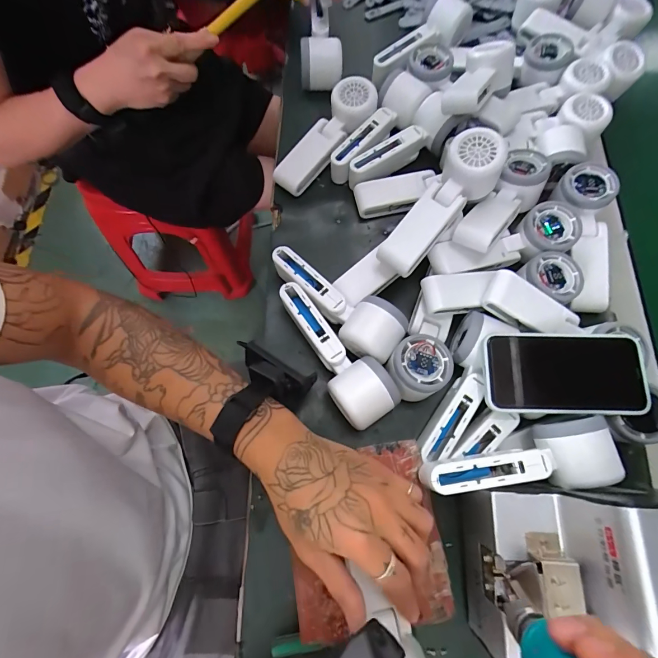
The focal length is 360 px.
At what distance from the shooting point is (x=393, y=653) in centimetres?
22.7

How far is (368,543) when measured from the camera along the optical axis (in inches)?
9.97

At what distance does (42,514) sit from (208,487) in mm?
249

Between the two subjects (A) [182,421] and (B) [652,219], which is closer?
(A) [182,421]

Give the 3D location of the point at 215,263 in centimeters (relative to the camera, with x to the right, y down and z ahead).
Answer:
(-31.1, -18.0, 99.3)

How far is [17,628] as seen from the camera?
22.2 cm

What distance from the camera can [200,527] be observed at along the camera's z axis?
0.466 m

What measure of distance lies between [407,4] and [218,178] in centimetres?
39.8

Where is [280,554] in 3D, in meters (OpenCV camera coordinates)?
(-0.047, 0.218, 0.350)

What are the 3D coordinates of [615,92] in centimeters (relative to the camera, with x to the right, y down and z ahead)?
(36.6, -30.3, 46.5)

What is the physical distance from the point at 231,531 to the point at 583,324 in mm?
502

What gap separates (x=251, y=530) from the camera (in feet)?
1.184

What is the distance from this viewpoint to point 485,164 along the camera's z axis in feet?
1.178

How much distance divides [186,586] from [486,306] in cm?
48.2

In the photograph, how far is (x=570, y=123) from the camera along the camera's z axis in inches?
17.04

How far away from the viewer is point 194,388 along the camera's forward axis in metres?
0.311

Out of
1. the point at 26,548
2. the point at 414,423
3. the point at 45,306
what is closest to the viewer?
the point at 26,548

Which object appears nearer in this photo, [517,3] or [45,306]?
[45,306]

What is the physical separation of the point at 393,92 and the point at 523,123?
16.8 centimetres

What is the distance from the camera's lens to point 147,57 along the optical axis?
0.405 meters

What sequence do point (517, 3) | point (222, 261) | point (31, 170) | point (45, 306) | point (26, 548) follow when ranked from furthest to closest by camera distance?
point (31, 170), point (222, 261), point (517, 3), point (45, 306), point (26, 548)

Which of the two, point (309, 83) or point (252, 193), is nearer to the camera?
point (309, 83)

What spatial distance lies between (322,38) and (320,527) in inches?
21.22
